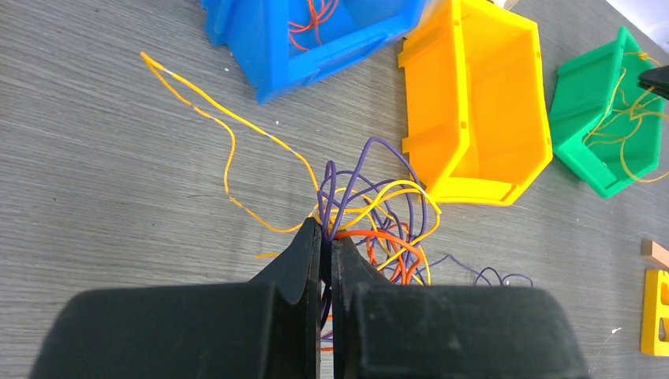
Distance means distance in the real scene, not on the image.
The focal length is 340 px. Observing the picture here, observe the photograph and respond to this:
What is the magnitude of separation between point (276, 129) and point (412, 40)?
0.169 meters

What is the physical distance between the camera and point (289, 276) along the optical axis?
86mm

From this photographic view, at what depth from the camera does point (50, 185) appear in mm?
205

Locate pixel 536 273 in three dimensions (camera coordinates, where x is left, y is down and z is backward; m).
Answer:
(-0.243, 0.100, -0.407)

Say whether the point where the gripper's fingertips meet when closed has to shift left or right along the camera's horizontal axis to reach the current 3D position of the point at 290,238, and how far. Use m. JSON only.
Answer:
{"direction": "left", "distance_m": 0.032}

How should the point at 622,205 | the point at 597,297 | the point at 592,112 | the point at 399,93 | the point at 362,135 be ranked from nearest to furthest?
the point at 362,135
the point at 399,93
the point at 592,112
the point at 597,297
the point at 622,205

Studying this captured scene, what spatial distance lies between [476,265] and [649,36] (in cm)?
69.1

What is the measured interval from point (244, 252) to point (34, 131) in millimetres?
150

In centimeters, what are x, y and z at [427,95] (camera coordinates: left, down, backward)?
(-8.5, -8.7, -31.2)

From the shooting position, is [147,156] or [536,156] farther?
[536,156]

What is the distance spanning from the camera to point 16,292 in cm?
19.2

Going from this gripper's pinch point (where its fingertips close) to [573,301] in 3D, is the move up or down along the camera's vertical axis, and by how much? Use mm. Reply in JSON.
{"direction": "down", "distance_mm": 125}

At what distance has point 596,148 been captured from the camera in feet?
1.547

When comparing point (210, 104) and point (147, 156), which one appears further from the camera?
point (210, 104)

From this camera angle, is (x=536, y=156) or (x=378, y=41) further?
(x=536, y=156)

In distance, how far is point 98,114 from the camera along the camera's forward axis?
0.221m

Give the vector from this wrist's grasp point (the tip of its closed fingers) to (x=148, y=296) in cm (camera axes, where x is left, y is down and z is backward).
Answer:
(1.5, -0.8, 11.6)

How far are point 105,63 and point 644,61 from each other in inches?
24.03

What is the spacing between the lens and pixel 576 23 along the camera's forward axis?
535 millimetres

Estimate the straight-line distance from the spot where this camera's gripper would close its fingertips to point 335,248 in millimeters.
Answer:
37

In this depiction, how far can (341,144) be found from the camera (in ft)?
1.000

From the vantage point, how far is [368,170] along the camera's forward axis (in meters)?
0.314

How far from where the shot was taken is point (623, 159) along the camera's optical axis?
0.436 m

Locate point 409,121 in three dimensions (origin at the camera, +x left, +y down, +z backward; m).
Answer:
(-0.075, -0.069, -0.338)

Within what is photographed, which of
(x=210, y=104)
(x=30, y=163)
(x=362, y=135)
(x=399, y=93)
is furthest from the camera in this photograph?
(x=399, y=93)

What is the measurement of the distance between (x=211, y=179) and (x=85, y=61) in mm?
110

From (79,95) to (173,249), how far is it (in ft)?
0.384
